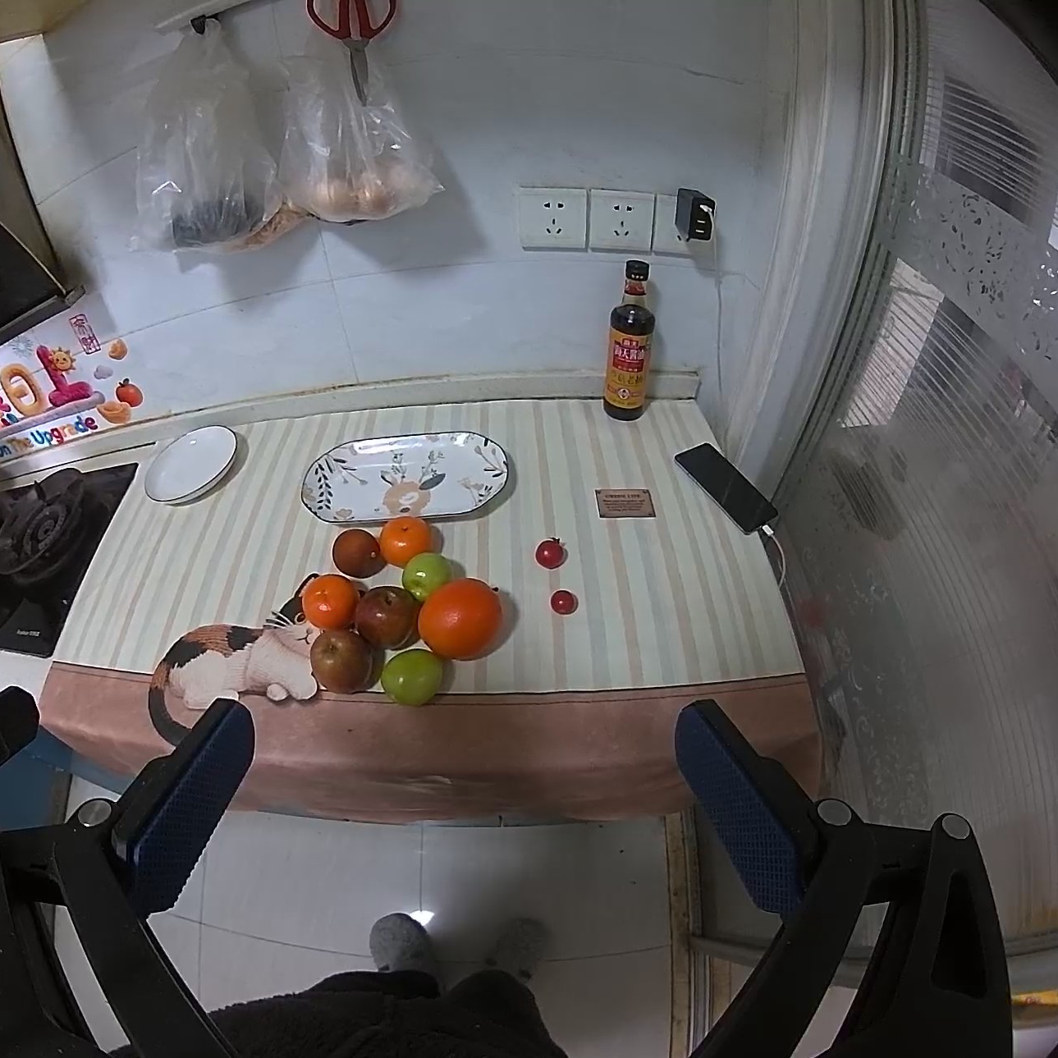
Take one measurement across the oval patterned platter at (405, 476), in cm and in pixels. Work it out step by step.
Physical span: about 28.2 cm
Edge pixels: (300, 487), (510, 470)
Span in pixels = sqrt((510 - 300)^2 + (487 - 470)^2) = 211 px
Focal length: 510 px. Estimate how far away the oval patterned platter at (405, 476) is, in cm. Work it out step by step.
Distance from the camera = focal length * physical span / span in pixels = 510 * 28.2 / 211 = 68.2 cm
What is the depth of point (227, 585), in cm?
60.6
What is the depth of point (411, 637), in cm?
54.0
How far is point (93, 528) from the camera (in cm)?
70.4
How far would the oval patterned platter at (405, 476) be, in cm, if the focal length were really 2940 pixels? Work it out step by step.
Distance from the camera = focal length * physical span / span in pixels = 2940 * 28.2 / 211 = 392.9 cm
